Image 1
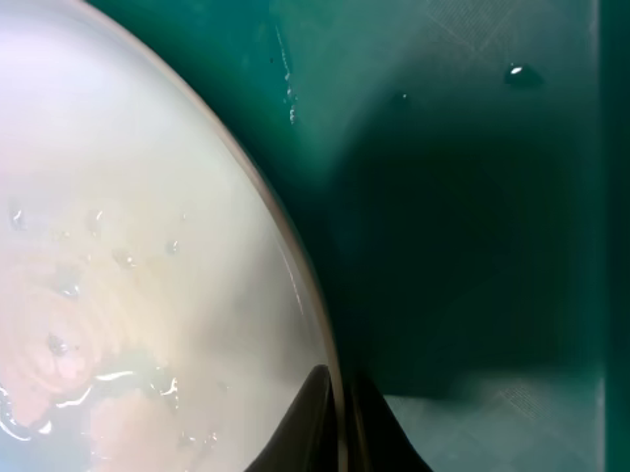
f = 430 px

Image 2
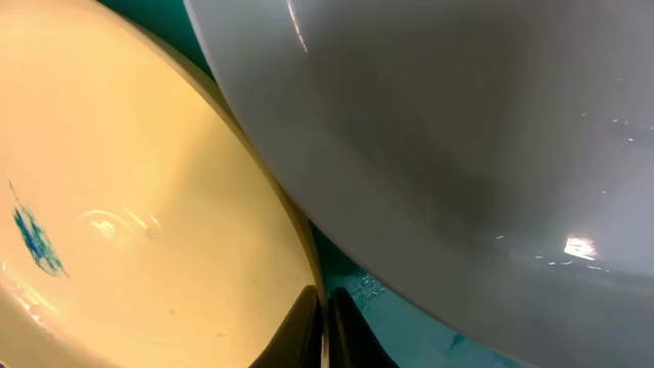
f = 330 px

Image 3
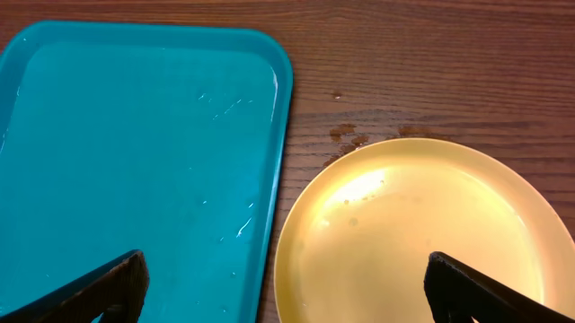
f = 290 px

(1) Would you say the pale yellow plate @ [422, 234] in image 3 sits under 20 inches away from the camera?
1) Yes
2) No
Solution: 1
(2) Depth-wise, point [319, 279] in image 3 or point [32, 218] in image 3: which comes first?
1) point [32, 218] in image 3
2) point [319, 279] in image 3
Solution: 2
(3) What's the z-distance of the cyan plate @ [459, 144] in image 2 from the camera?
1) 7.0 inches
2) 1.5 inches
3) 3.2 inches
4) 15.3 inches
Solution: 3
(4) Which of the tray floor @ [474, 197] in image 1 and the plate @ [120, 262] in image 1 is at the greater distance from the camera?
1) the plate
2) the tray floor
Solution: 1
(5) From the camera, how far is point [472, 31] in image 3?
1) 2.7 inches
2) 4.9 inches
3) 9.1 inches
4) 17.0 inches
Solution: 3
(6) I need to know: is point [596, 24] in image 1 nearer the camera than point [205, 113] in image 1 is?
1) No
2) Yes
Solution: 2
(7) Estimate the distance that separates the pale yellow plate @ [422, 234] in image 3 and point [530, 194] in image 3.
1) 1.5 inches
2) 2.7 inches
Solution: 2
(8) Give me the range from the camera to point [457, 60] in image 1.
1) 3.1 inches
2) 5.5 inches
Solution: 1
